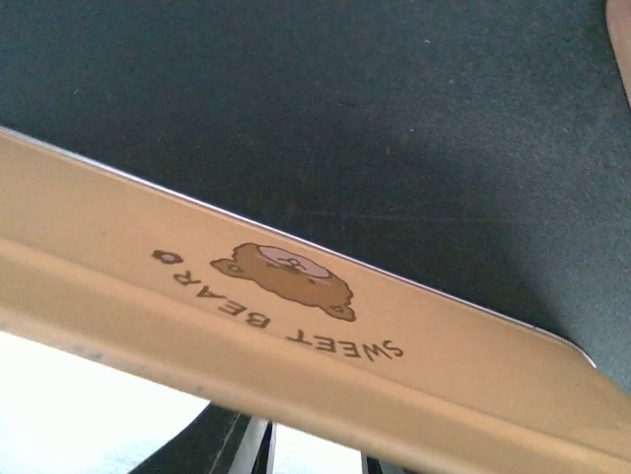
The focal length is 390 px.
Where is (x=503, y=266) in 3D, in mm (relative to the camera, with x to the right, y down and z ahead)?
(45, 6, 93)

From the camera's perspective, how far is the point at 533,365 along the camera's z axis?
0.076 m

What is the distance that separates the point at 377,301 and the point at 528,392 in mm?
30

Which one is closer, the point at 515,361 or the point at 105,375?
the point at 515,361

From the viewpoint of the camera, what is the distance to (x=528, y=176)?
3.44 inches

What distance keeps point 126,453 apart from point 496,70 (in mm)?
140

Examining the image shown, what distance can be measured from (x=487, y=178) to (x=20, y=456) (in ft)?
0.496

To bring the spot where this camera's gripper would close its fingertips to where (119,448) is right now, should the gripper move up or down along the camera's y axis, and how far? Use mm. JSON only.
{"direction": "down", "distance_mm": 28}

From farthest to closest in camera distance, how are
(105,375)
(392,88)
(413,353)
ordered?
(105,375) > (392,88) > (413,353)

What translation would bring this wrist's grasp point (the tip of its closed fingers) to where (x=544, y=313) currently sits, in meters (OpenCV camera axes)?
(0.057, -0.014, 0.001)

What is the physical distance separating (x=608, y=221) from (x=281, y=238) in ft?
0.253

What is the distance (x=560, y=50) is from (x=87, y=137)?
4.15 inches

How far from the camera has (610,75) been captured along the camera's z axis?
0.266 feet

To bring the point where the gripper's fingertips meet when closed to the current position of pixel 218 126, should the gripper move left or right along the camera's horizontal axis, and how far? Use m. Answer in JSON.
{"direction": "left", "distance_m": 0.023}

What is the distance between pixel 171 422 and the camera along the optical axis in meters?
0.108

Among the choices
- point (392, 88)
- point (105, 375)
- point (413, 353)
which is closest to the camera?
point (413, 353)

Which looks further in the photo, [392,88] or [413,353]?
[392,88]

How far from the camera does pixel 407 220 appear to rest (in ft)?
0.298

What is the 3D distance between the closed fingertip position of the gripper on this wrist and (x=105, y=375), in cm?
5.9

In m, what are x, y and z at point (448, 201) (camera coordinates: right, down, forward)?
(0.030, -0.009, 0.090)

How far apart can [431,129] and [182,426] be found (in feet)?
0.336

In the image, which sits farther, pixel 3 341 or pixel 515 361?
pixel 3 341

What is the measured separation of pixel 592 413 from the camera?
2.65 inches

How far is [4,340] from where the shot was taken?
10.0 cm

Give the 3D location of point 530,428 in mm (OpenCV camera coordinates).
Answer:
(31, 28, 56)

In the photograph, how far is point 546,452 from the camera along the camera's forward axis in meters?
0.053

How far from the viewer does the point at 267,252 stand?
0.260 feet
